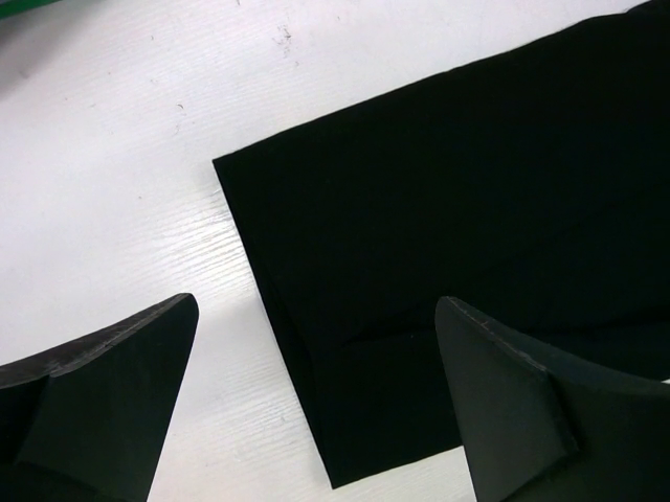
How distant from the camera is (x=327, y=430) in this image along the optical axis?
30.5 centimetres

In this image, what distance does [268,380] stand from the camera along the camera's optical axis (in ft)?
1.001

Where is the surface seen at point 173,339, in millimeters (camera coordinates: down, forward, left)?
(26, 130, 50)

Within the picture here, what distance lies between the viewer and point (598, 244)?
0.319 m

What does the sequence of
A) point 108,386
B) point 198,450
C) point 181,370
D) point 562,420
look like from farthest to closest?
1. point 198,450
2. point 181,370
3. point 108,386
4. point 562,420

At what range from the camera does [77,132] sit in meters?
0.296

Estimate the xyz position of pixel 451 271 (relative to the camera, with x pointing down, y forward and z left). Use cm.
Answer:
(1.0, 31.0, -9.2)

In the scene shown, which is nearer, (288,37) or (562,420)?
(562,420)

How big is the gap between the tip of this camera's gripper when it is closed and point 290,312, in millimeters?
158

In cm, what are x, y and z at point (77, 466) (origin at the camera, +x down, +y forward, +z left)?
(4.3, 8.2, 5.2)

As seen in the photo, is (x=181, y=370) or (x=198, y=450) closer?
(x=181, y=370)

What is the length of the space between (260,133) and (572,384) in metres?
0.278

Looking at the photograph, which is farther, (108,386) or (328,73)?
(328,73)

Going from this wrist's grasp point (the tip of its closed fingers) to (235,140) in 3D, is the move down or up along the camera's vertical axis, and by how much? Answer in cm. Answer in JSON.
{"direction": "up", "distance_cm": 10.4}

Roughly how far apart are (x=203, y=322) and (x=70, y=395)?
227 millimetres

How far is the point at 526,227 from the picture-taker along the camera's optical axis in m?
0.315

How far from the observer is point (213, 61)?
0.302 m

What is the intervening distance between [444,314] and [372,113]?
20.9cm

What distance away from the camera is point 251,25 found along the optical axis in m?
0.303

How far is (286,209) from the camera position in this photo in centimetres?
30.4

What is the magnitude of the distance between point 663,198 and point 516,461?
337mm

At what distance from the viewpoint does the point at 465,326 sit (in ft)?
0.392

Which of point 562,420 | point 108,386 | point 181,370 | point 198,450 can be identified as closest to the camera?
point 562,420

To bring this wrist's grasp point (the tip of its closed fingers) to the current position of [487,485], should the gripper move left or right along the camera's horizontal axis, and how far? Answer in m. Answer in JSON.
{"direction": "right", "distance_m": 0.045}

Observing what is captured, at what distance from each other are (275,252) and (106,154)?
5.65 inches

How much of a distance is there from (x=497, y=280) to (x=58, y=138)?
0.344 meters

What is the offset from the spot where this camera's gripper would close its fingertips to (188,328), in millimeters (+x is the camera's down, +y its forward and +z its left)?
(8, -5, 45)
